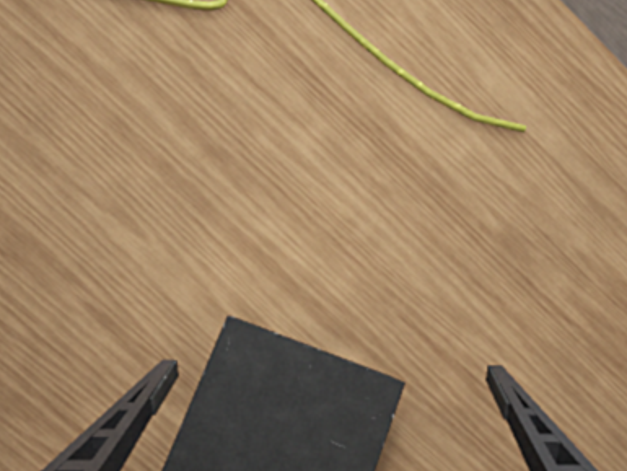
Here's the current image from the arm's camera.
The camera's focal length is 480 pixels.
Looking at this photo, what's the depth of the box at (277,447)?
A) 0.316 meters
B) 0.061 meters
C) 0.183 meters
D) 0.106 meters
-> C
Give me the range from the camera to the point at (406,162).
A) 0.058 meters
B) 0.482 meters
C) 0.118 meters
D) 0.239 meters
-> D
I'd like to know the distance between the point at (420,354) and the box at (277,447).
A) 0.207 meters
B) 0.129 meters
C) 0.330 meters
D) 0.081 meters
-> D
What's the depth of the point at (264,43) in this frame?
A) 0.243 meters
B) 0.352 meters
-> A
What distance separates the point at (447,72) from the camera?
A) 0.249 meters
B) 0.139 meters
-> A
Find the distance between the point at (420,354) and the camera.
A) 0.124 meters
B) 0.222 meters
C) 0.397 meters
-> B
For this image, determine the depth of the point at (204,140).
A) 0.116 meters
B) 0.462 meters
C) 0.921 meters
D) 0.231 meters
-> D
